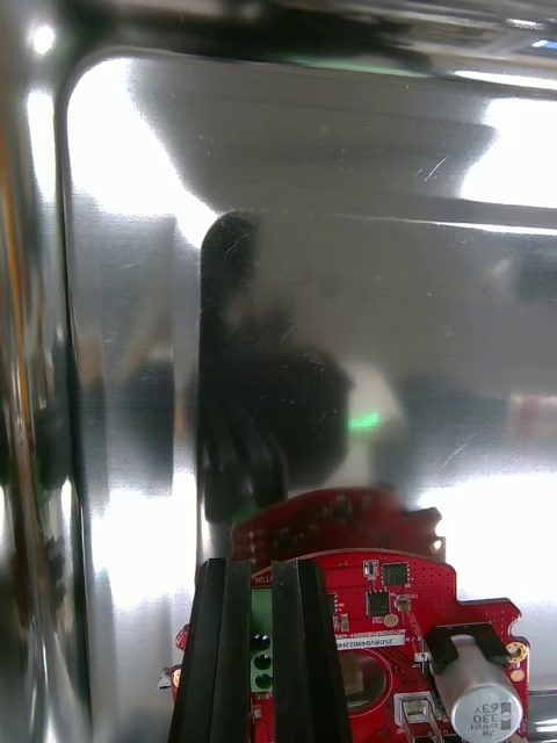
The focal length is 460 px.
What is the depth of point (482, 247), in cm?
10.7
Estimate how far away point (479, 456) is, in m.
0.123
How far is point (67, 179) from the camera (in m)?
0.094
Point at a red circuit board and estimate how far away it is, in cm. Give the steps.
Pixel: (341, 517)
Edges: (232, 532), (437, 521)
Apparent span = √((437 - 232)² + (532 - 521)²) = 205 px
Real span ≈ 5.7 cm
Depth = focal length × real span / apparent span = 460 × 5.7 / 205 = 12.8 cm
